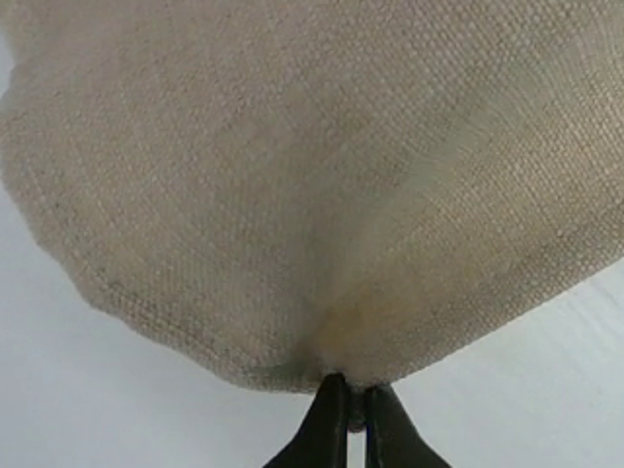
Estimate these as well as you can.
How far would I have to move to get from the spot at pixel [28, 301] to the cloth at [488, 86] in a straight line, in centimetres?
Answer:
13.4 centimetres
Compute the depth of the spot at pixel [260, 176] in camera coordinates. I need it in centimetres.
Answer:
16.3 centimetres
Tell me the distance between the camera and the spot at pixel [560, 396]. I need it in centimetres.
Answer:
17.7 centimetres
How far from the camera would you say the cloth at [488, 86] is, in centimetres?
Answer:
14.4 centimetres
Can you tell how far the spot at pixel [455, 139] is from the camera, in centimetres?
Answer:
14.9 centimetres
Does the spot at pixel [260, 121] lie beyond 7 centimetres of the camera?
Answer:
Yes
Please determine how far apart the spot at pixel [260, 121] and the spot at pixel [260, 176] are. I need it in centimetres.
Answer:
1.1 centimetres
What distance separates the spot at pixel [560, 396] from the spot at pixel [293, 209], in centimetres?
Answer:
7.8 centimetres
